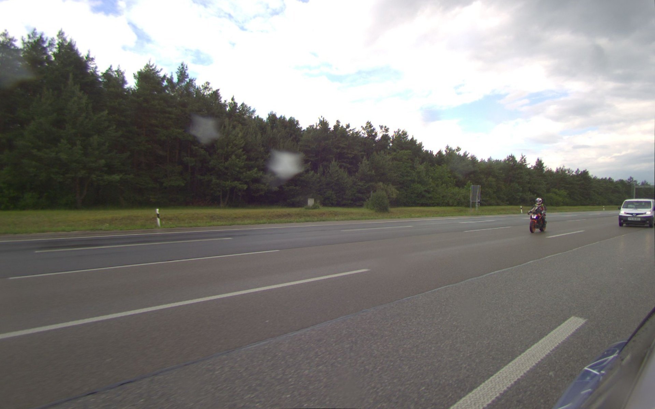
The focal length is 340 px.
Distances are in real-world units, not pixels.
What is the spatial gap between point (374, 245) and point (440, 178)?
50.8 meters

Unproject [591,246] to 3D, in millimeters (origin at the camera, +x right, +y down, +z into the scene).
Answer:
(8918, 1459, 11259)

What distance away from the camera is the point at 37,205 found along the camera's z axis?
2392 cm

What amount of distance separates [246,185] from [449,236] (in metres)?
28.7

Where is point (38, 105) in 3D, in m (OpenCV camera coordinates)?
(-20.29, -6.54, 24.09)

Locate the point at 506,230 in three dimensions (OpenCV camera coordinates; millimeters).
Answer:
(9548, 1485, 17616)

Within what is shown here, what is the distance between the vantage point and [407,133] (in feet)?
209

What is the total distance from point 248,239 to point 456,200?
4743 centimetres

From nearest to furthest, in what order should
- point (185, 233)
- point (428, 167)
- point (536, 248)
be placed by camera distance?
point (536, 248) → point (185, 233) → point (428, 167)

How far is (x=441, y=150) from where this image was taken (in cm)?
7463

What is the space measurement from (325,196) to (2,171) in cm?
3012

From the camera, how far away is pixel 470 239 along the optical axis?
13.2m

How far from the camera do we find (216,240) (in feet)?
40.9

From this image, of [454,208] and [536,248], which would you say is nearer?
[536,248]

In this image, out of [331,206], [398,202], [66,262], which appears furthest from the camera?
[398,202]

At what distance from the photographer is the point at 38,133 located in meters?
23.5

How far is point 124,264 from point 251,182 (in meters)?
28.9

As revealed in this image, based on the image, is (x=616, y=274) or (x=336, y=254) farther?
(x=336, y=254)

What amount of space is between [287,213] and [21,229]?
17.7 m

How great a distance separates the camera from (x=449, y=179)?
195ft

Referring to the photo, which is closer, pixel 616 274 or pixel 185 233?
pixel 616 274

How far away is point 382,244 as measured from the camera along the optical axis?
11.4m

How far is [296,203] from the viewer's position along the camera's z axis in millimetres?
38248
